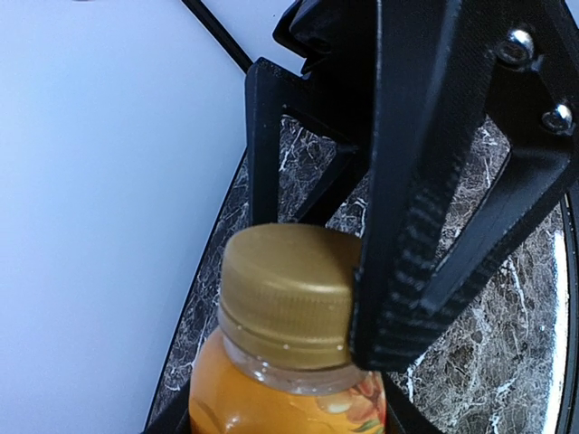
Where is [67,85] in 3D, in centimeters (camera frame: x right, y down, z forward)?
(-42.4, -26.2, 47.3)

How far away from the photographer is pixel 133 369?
1.845ft

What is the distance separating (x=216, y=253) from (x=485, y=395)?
586 millimetres

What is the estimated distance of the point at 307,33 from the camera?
87mm

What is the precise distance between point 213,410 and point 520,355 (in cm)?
40.0

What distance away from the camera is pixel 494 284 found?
1.128 feet

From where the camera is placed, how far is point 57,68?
0.451m

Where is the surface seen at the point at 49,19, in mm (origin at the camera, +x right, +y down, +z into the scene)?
(-473, -404, 415)

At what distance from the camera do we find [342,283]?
5.5 centimetres

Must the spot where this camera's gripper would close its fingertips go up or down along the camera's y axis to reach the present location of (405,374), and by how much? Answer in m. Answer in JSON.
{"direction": "down", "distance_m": 0.154}

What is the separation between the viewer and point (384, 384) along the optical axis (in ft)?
0.247

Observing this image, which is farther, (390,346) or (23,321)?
(23,321)

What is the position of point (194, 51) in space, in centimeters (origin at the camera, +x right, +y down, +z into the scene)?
(-23.4, -45.0, 73.2)

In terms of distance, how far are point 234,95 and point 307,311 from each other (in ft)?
2.935

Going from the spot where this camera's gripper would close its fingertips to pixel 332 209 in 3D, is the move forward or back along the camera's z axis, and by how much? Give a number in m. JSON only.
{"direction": "forward", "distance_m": 0.035}

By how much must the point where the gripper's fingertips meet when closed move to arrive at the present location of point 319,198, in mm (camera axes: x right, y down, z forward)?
(13, -62, 32)

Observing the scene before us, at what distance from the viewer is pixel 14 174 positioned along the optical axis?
402 mm

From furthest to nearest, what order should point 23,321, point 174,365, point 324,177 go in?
point 174,365 → point 23,321 → point 324,177

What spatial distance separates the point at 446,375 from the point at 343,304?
15.12 inches

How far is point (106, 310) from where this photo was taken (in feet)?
1.751

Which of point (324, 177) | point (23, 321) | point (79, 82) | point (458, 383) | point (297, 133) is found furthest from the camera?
point (297, 133)

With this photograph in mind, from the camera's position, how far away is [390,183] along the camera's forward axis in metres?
0.045

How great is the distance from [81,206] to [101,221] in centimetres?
5.2

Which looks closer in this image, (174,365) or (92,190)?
(92,190)

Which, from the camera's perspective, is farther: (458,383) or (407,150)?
(458,383)

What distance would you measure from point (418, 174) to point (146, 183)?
66.7cm

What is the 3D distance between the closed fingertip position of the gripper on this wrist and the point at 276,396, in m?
0.038
